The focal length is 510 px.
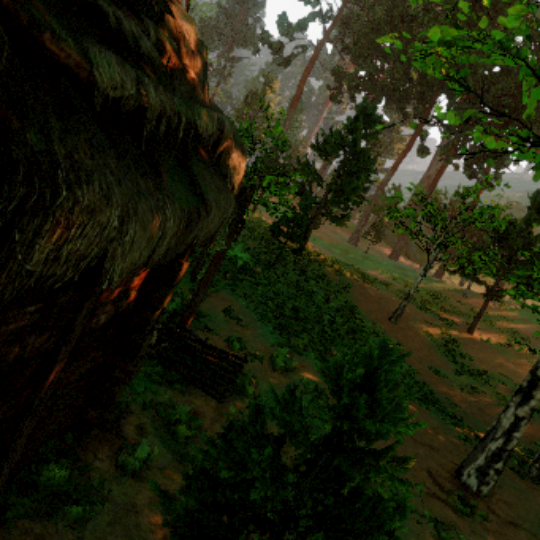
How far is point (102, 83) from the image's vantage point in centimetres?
271

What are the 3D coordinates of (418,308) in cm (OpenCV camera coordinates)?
(869, 213, 2951)

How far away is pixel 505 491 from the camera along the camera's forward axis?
1232 cm

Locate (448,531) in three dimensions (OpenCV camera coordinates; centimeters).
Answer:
(335, 484, 968)

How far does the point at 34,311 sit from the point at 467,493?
10638 mm

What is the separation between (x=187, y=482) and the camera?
4.18 meters

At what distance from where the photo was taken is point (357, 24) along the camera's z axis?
175 ft

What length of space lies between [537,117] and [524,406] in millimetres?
35770

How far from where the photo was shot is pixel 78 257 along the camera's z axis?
8.50 feet

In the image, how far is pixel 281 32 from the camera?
171 ft

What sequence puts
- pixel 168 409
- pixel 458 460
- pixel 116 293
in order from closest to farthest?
pixel 116 293, pixel 168 409, pixel 458 460

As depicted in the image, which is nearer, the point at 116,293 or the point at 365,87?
the point at 116,293

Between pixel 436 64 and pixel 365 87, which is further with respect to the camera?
pixel 365 87

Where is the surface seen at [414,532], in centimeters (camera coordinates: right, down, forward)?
(259, 467, 929)

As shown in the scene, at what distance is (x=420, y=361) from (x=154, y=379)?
14519 mm

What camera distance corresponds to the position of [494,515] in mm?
11023

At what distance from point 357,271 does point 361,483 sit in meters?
28.4

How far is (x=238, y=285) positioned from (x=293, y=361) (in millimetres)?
4733

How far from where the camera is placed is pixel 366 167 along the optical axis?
25.8 metres

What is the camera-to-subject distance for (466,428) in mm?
15504

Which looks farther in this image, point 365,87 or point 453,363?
point 365,87

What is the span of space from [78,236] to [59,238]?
15 cm

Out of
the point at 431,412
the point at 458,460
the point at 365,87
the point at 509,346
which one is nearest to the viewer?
the point at 458,460
